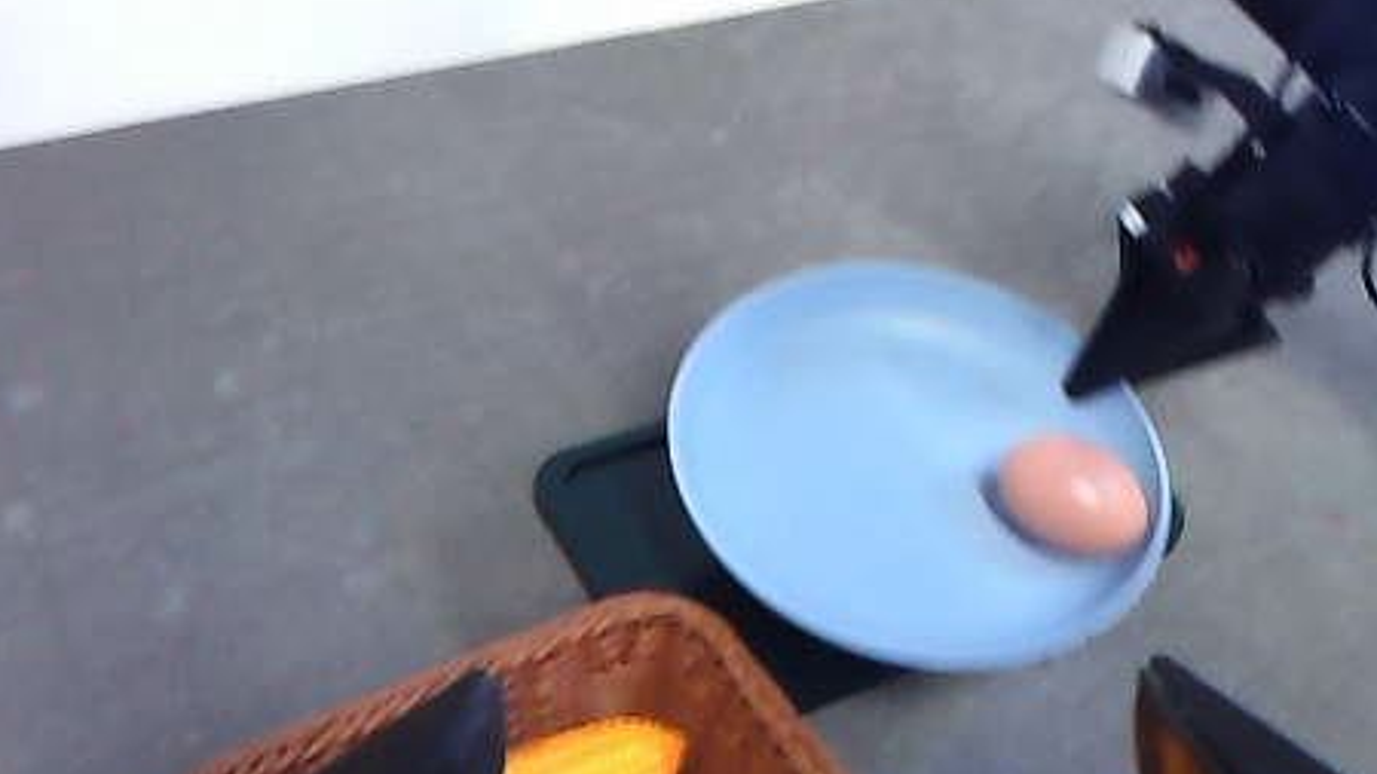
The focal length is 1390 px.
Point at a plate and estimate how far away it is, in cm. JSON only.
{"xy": [852, 399], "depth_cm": 66.5}
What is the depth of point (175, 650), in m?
0.534
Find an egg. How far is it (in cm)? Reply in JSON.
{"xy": [1069, 491], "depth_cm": 59.4}
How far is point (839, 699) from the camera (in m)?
0.554
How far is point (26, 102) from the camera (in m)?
0.745
